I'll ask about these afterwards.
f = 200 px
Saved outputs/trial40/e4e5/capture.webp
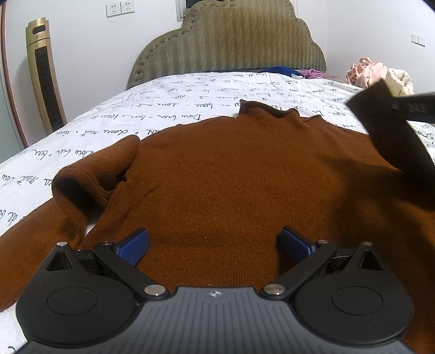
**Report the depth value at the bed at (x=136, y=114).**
366 mm

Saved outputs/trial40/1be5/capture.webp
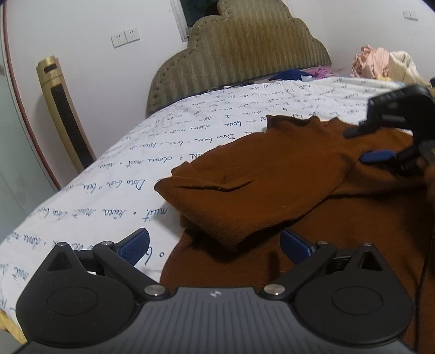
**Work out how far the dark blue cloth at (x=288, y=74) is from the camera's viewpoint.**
1118 mm

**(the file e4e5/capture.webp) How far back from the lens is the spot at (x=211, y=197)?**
176 mm

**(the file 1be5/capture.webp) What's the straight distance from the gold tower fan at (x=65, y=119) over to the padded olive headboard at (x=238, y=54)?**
1233 mm

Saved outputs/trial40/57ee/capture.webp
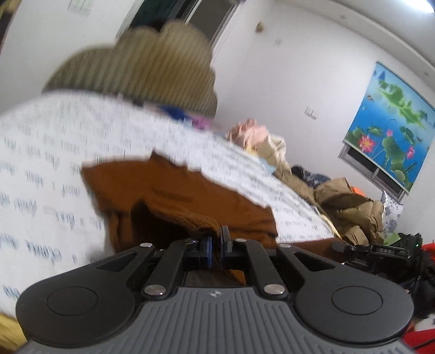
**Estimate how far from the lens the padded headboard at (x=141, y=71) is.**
1346 mm

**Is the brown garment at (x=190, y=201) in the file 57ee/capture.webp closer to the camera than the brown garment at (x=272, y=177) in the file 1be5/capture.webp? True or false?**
False

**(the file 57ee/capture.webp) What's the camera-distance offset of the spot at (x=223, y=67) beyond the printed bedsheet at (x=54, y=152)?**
1956 mm

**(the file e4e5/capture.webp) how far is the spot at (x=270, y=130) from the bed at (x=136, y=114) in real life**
255 mm

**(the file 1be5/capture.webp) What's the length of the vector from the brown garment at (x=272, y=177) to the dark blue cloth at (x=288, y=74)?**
1178 mm

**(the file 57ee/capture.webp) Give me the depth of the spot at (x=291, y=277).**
73 mm

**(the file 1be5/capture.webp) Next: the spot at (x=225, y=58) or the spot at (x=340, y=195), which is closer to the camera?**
The spot at (x=340, y=195)

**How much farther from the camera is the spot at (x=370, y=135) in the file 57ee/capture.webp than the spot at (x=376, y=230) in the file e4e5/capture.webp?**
1808 mm

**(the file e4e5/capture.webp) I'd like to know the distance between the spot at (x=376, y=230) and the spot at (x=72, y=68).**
1361 mm

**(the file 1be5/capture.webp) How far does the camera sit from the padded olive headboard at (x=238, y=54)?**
1301 mm

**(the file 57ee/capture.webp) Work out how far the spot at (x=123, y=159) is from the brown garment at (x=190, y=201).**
185 mm

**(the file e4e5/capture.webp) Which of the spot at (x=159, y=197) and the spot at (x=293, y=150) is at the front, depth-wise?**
The spot at (x=159, y=197)

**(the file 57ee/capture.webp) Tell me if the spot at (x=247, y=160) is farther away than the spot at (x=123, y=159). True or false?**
True

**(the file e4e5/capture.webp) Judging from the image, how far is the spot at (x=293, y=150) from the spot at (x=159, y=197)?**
168 mm

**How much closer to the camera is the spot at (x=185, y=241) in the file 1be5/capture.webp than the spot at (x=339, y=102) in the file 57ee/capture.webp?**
1887 mm

